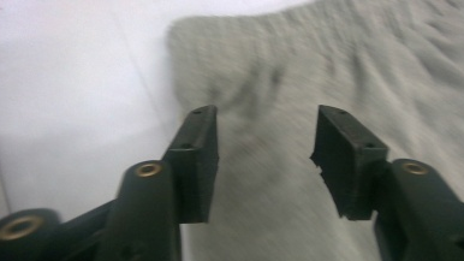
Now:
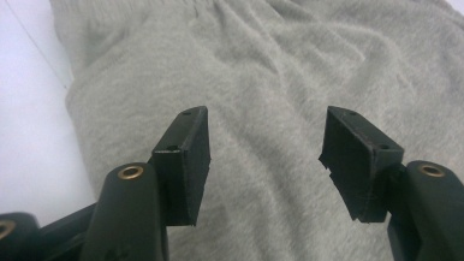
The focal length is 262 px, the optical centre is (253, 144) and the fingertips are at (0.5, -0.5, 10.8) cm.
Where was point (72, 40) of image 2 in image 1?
[190, 93]
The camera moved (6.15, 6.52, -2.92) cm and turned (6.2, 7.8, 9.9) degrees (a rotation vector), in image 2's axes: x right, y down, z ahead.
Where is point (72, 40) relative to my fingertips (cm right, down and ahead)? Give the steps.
In image 1: (190, 93)
Lens distortion: small
With the camera's turn undone = (190, 93) rotated by (-6.2, -7.8, -9.9) degrees = (146, 135)
Parallax in y = 135 − 40 = 95 px
Pixels from centre = 135 − 144 = -9 px
Depth = (focal length × move down − pixels from centre × move ahead) / parallax = (262 × 6.52 − (-9) × (-2.92)) / 95 = (1708.24 − 26.28) / 95 = 1681.96 / 95 = 17.7 cm
Right of the camera ≈ -12.4 cm
Down from the camera ≈ -7.1 cm
Offset = (right, down, depth) − fingertips = (-12.4, -7.1, 17.7) − (0.5, -0.5, 10.8) = (-12.9, -6.6, 6.9) cm
Would the fingertips close on that exact spot? no
